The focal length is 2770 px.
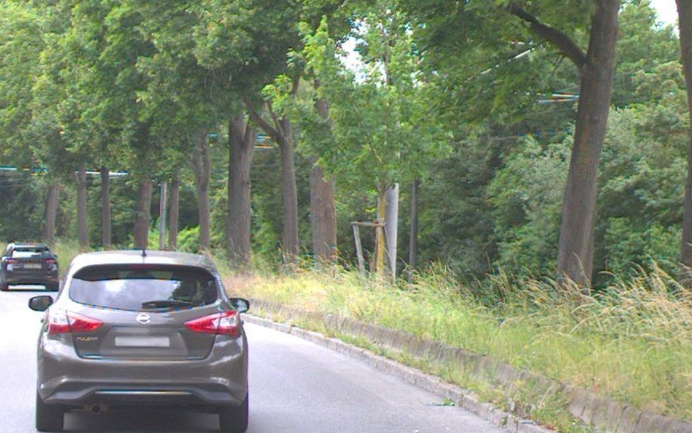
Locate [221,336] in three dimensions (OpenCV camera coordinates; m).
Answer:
(-0.99, 0.94, 21.93)

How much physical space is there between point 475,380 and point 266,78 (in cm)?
3728

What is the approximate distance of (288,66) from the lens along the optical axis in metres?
65.3

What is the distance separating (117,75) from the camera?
2816 inches

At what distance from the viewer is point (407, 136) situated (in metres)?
57.0

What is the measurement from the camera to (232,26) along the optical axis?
203 ft

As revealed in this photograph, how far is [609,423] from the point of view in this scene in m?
22.4

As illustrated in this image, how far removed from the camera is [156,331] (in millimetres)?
21791

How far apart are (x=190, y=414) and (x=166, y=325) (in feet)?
3.73

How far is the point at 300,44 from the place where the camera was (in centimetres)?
6641

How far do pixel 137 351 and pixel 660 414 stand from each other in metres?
4.14

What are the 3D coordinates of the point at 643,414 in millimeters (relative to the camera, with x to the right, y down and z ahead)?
(2269, 1497, 21112)

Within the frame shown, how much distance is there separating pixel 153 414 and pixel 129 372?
1048 mm

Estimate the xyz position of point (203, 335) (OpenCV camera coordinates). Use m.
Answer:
(-1.13, 0.94, 21.85)

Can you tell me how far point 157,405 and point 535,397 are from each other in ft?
14.5

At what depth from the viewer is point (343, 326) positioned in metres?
44.6

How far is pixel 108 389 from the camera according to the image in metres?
21.7

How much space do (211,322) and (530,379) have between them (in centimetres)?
665
